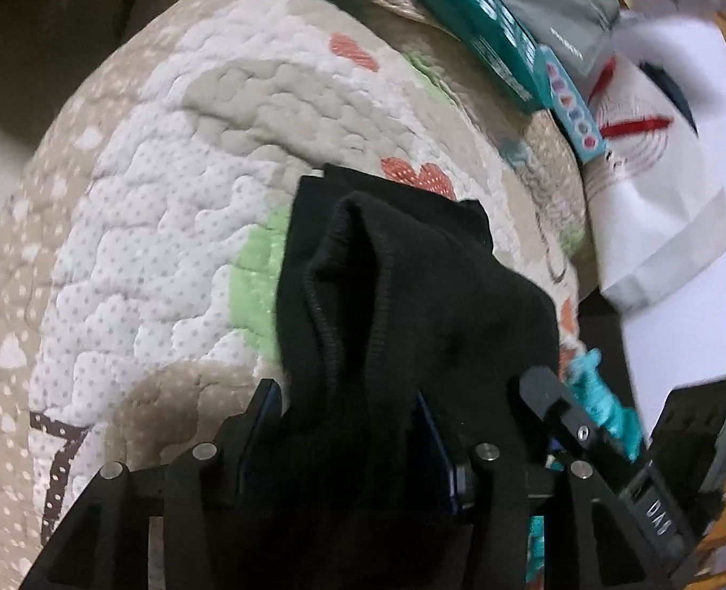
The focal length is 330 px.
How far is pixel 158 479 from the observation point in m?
0.062

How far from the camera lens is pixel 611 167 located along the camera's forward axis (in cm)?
41.9

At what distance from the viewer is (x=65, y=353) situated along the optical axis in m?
0.074

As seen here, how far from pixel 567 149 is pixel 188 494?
60.7 centimetres

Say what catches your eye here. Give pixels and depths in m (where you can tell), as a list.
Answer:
- quilted patterned blanket [143, 220]: 0.098 m
- black pants [399, 305]
- white paper bag [661, 198]

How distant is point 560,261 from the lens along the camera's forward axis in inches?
17.08

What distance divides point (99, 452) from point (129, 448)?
1.2 centimetres

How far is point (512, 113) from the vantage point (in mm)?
345

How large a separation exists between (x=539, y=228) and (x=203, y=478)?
1.485ft

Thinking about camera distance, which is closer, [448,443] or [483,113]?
[448,443]

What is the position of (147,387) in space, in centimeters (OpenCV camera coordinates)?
(-7.1, 3.1, 8.9)

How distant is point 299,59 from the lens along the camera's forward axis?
158mm

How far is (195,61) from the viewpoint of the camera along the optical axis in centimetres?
11.9

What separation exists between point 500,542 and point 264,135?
168mm

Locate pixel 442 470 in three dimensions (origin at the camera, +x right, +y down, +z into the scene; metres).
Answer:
(0.021, 0.045, 0.074)

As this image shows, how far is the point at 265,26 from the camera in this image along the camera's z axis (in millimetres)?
148

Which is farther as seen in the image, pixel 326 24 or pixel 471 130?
pixel 471 130

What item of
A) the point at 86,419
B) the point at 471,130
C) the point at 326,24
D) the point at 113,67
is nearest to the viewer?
the point at 86,419
